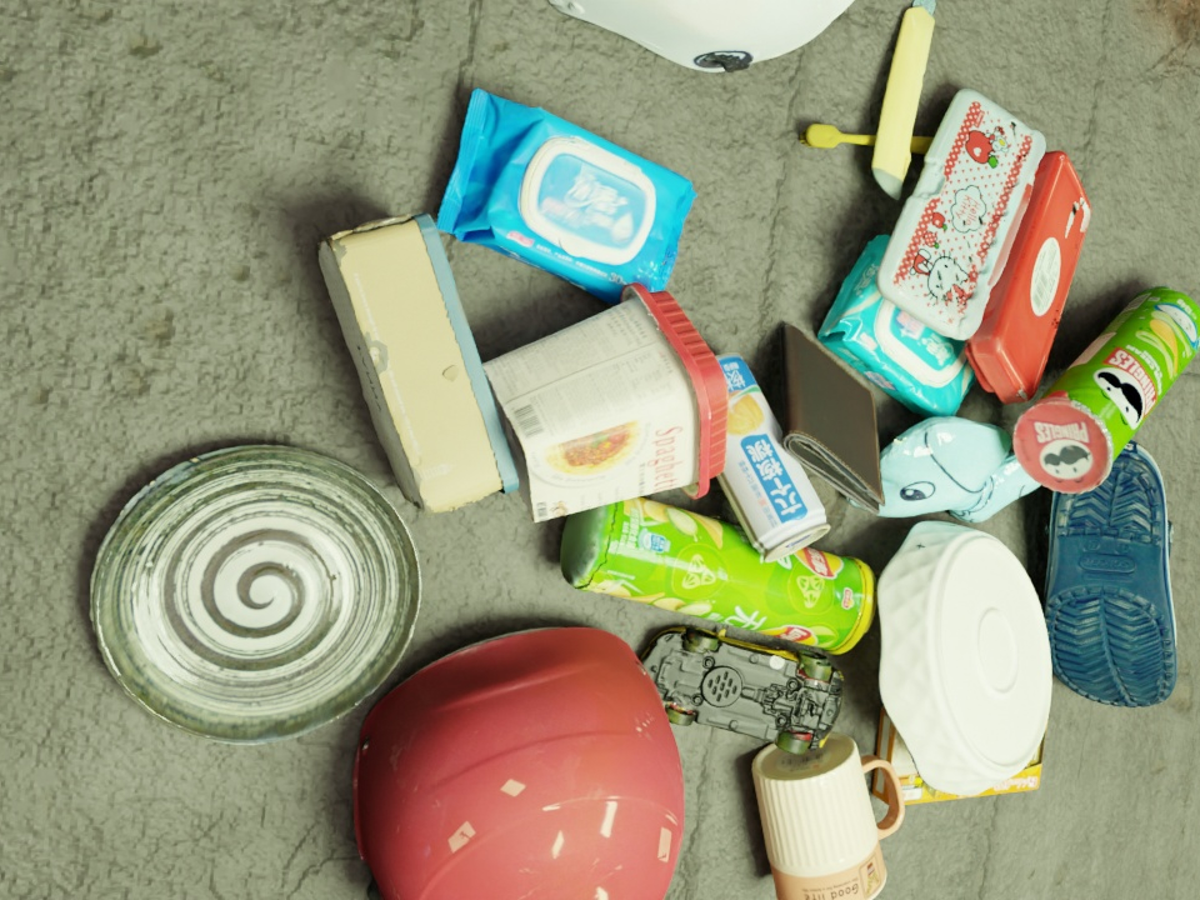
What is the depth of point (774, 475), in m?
0.737
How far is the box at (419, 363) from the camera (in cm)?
67.3
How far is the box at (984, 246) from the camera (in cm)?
82.7
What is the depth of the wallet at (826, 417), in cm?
79.7
